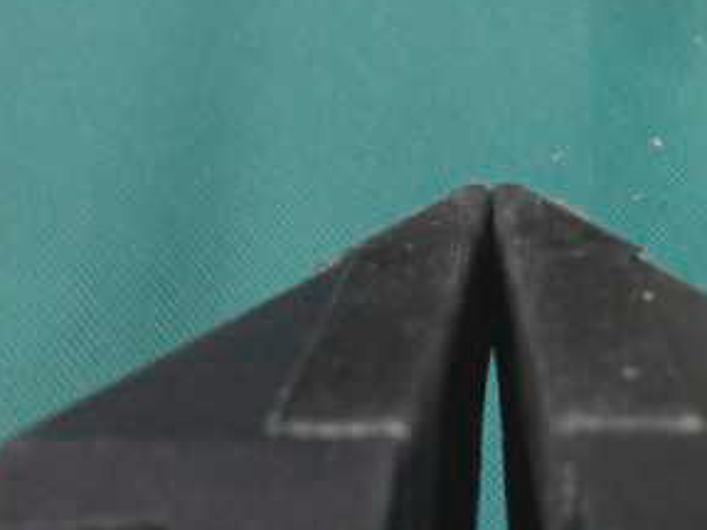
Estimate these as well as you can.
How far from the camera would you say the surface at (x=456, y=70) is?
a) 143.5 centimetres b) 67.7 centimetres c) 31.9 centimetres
c)
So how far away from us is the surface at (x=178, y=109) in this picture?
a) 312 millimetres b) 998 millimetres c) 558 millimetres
a)
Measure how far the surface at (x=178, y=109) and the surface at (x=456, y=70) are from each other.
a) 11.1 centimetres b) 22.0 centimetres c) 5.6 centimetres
c)
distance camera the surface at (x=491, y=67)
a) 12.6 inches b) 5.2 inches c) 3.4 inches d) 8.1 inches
a)
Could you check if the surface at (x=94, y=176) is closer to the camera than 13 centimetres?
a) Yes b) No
b)
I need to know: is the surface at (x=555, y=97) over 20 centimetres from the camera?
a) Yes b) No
a)
